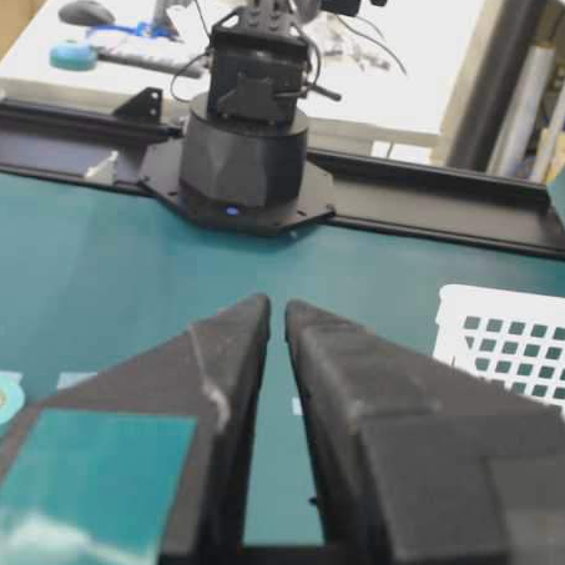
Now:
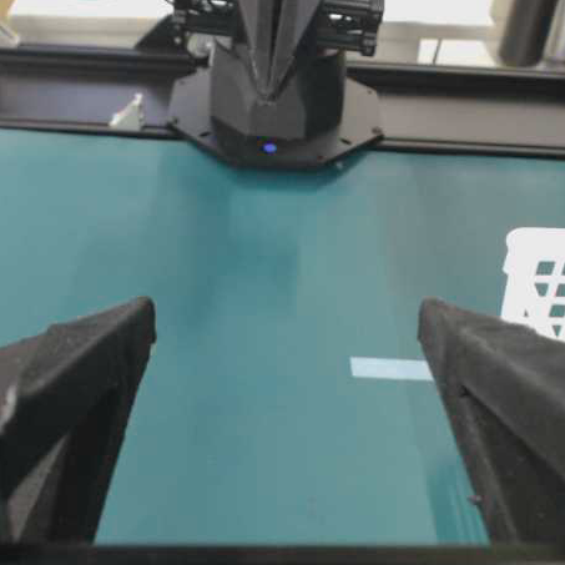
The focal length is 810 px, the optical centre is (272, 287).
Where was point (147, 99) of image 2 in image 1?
[121, 159]
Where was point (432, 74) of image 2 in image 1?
[381, 165]
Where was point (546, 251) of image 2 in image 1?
[474, 307]
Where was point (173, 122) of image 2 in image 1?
[144, 180]
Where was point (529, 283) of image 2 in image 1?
[457, 335]
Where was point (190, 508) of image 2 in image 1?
hidden
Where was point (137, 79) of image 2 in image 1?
[113, 142]
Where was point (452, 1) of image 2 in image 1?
[405, 110]
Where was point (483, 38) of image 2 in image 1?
[432, 145]
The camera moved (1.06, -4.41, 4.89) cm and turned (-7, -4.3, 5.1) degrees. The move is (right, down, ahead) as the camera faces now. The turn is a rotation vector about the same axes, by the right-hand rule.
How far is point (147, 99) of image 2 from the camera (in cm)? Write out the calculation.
Match in image 1: (121, 159)
Lens distortion: small
With the camera's turn undone = (121, 159) rotated by (7, 4.3, -5.1) degrees = (165, 69)
Disparity in y = 69 - 99 = -30 px
Pixels from centre = 69 - 287 = -218 px
Depth = (focal length · move down - pixels from centre · move ahead) / disparity = (810 · (-4.41) - (-218) · 4.89) / (-30) = (-3572.1 - (-1066.02)) / (-30) = -2506.08 / (-30) = 83.5 cm
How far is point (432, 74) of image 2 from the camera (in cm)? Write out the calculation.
Match in image 1: (381, 165)
Lens distortion: small
With the camera's turn undone = (381, 165) rotated by (7, 4.3, -5.1) degrees = (431, 47)
Disparity in y = 47 - 74 = -27 px
Pixels from centre = 47 - 287 = -240 px
Depth = (focal length · move down - pixels from centre · move ahead) / disparity = (810 · (-4.41) - (-240) · 4.89) / (-27) = (-3572.1 - (-1173.6)) / (-27) = -2398.5 / (-27) = 88.8 cm
